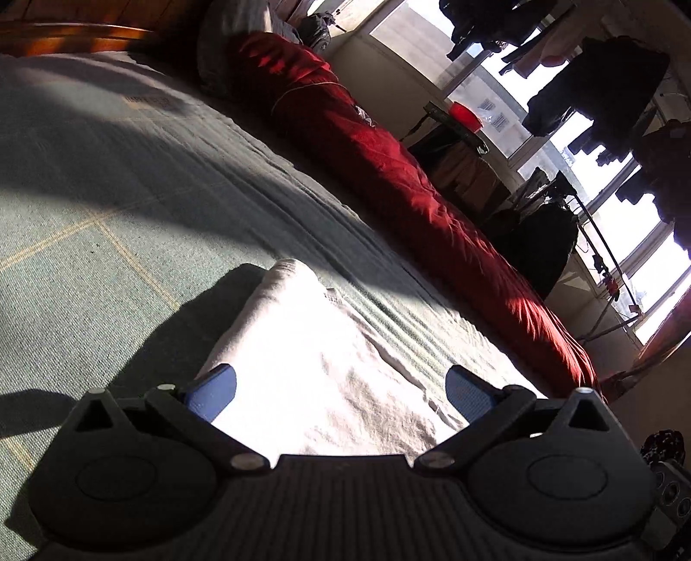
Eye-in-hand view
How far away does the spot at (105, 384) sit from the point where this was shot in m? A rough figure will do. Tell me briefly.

It's roughly 0.13 meters from the lens.

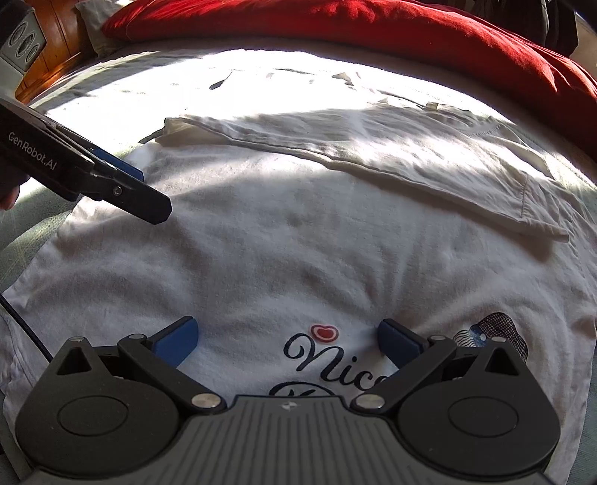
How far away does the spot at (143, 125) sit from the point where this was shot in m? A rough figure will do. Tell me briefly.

It's roughly 0.27 meters from the lens.

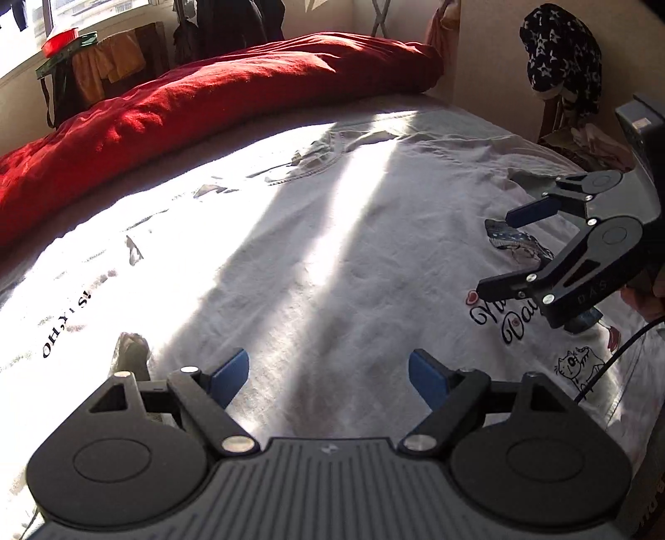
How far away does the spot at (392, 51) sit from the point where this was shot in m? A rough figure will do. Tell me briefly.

It's roughly 0.61 meters from the lens.

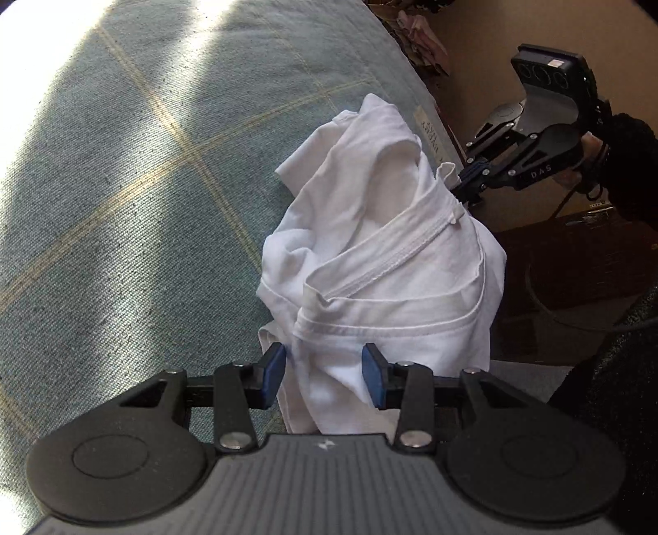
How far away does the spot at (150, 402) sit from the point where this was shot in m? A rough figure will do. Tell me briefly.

It's roughly 0.08 meters from the lens.

